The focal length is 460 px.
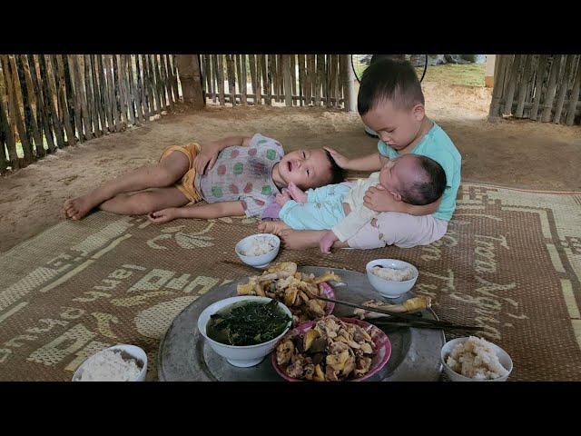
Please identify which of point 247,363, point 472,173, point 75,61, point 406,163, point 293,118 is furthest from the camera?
point 293,118

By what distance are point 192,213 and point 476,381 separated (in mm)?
2223

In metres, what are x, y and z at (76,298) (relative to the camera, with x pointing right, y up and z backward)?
(-1.07, -0.40, -2.29)

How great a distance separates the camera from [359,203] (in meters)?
2.72

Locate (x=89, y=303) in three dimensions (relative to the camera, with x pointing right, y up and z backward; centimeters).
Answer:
(-99, -42, -225)

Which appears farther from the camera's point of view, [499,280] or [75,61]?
[75,61]

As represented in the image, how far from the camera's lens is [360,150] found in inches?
199

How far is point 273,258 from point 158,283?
2.04 ft

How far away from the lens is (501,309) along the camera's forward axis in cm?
218

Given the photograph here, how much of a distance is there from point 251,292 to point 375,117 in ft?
4.02

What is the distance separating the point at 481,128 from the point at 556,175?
176cm

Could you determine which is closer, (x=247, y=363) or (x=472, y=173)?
(x=247, y=363)

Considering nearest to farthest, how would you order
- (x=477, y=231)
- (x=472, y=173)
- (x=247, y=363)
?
(x=247, y=363)
(x=477, y=231)
(x=472, y=173)

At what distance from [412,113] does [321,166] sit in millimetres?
769

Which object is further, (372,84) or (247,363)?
(372,84)

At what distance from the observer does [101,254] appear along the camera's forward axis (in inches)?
106

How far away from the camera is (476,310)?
2.16m

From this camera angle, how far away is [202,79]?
7.12 metres

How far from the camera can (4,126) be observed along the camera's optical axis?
425 cm

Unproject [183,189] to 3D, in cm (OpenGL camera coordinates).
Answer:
(-79, 21, -341)

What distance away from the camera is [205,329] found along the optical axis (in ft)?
5.25

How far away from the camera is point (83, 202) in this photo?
3.16 m

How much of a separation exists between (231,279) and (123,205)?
1.20 m
